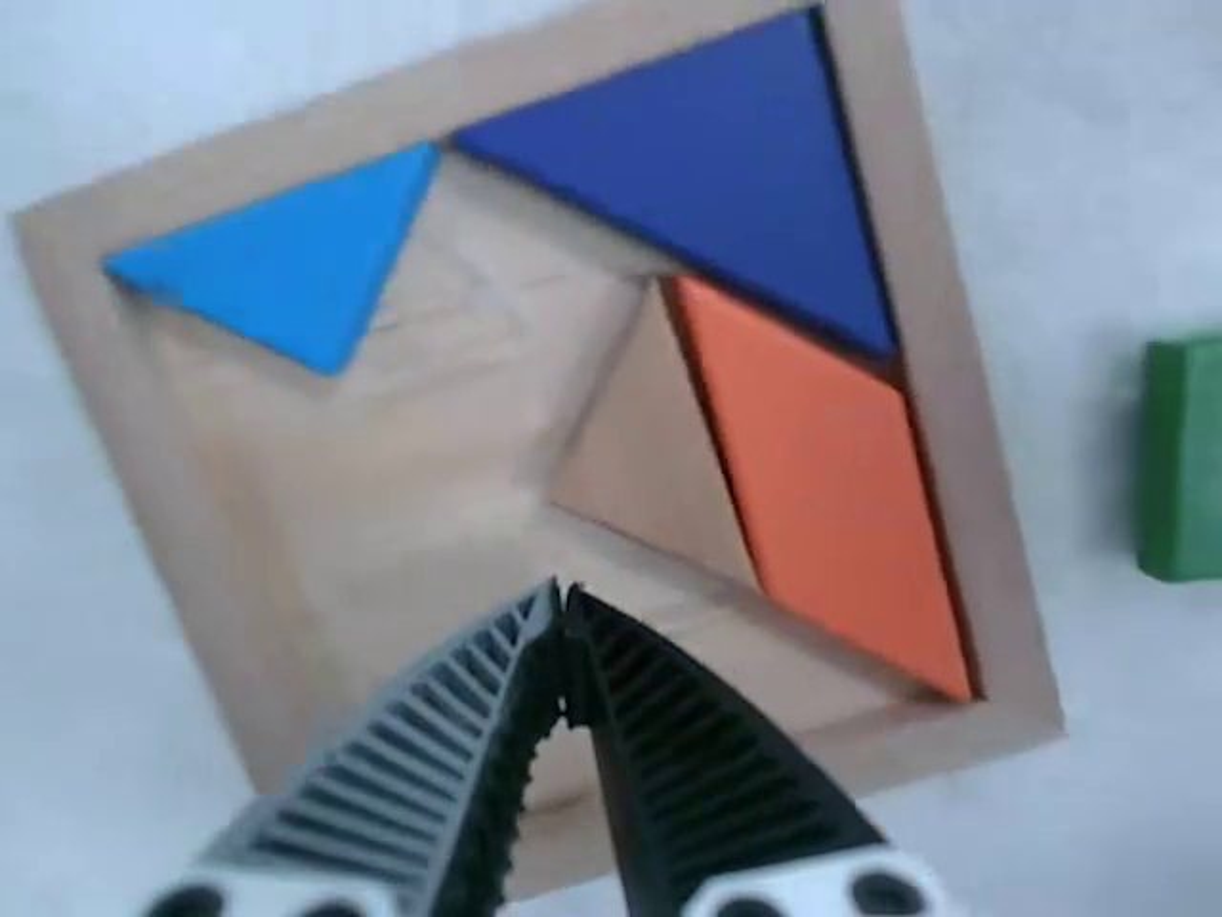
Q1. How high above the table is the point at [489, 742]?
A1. around 38 millimetres

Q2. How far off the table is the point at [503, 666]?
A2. around 24 millimetres

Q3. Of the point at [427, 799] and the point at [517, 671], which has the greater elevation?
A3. the point at [427, 799]

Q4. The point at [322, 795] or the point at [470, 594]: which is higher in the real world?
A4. the point at [322, 795]

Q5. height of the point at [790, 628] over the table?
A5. around 0 millimetres

